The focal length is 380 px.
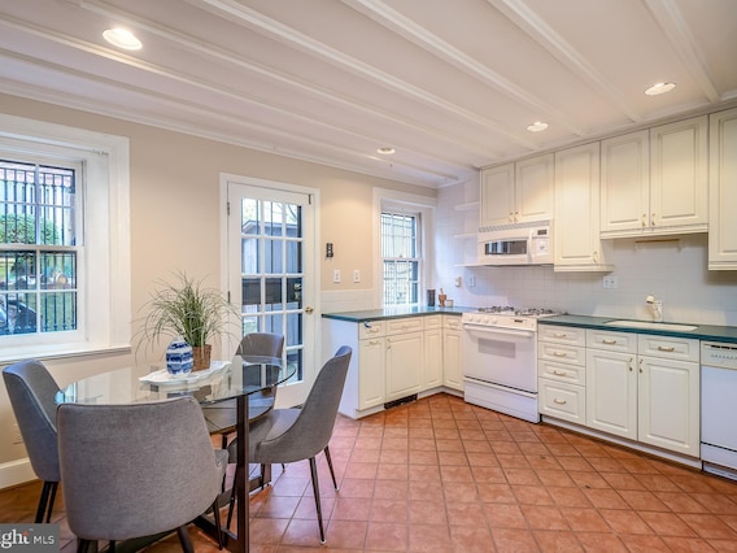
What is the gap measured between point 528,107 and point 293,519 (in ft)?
9.55

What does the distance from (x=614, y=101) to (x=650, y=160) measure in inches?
26.3

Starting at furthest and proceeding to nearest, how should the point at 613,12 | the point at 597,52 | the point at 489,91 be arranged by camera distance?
the point at 489,91 → the point at 597,52 → the point at 613,12

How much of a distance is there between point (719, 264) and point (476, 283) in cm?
218

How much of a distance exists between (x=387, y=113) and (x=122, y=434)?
2.39m

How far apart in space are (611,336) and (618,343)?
0.20 ft

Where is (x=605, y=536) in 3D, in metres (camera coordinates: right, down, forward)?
(1.16, 1.28, 1.83)

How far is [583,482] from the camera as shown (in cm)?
232

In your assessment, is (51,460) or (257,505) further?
(257,505)

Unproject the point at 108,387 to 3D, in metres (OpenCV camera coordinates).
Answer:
(-1.25, 0.54, 1.92)

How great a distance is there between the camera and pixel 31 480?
2480 mm

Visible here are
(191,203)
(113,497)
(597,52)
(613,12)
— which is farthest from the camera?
(191,203)

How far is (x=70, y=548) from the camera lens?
1858 millimetres

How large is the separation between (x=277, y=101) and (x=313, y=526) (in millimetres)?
2525

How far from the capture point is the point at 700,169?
2.57m

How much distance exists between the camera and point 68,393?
179 centimetres

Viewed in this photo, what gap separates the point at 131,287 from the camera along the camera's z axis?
277cm

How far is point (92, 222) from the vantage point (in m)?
2.70

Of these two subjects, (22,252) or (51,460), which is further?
(22,252)

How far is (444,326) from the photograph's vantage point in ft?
13.3

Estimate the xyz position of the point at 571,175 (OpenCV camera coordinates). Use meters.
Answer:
(1.77, -0.87, 3.27)

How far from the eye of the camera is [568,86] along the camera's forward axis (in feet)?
7.69
